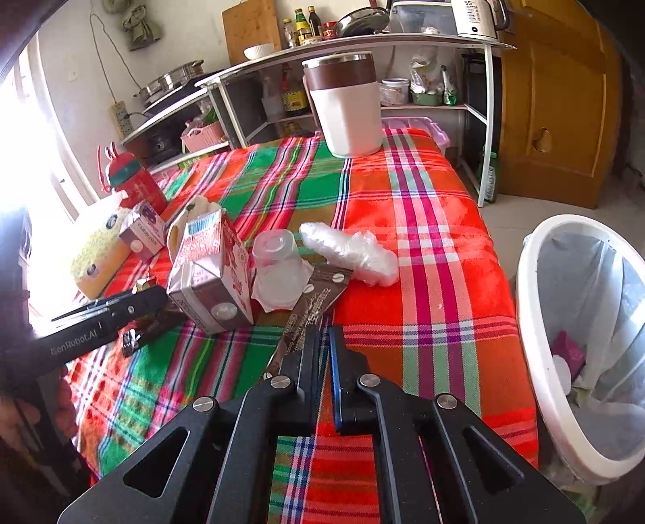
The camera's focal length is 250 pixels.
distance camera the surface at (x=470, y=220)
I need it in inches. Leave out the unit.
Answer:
6.9
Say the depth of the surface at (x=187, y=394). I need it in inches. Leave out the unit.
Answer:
5.2
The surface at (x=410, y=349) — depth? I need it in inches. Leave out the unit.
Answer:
4.9
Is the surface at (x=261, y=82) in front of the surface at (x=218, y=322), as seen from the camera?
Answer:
no
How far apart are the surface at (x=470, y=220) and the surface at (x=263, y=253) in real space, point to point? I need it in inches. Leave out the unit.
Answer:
6.4
